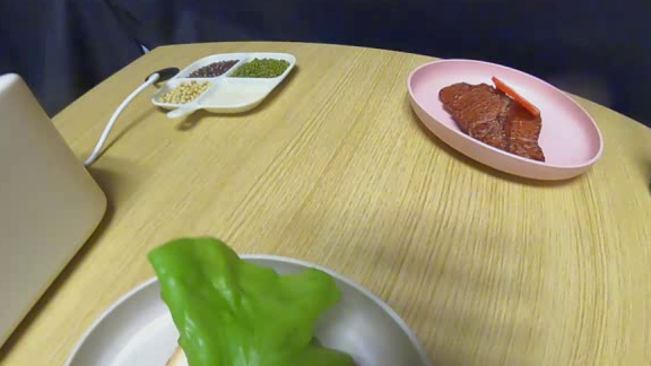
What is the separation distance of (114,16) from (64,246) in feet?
2.800

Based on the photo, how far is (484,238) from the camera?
24.3cm

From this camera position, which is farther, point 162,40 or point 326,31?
point 162,40

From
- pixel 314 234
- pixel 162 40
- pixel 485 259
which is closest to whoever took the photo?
pixel 485 259

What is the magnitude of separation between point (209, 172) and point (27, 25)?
80.6 cm

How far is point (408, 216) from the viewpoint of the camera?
0.870ft

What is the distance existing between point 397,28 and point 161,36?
2.042ft

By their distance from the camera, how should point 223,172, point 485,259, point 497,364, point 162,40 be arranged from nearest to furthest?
point 497,364
point 485,259
point 223,172
point 162,40

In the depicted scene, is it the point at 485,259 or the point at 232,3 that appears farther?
the point at 232,3

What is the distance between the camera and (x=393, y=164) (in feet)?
1.021

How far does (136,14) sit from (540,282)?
101.8 cm

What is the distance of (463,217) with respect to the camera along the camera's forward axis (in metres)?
0.260

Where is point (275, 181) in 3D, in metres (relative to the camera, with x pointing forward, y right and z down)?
(0.306, -0.041, -0.002)

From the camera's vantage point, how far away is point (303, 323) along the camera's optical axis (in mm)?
141

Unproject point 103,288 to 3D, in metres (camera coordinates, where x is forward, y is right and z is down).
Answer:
(0.224, -0.161, 0.085)

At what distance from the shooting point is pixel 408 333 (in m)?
0.161

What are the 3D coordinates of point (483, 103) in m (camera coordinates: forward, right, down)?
(0.322, 0.151, -0.091)

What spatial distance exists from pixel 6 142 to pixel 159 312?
0.159 metres

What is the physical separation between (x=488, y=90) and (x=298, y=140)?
20.0 centimetres

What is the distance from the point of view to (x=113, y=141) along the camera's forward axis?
15.34 inches

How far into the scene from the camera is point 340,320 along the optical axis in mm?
187

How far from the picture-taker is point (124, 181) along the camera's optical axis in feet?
1.069

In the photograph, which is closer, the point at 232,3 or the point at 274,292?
the point at 274,292
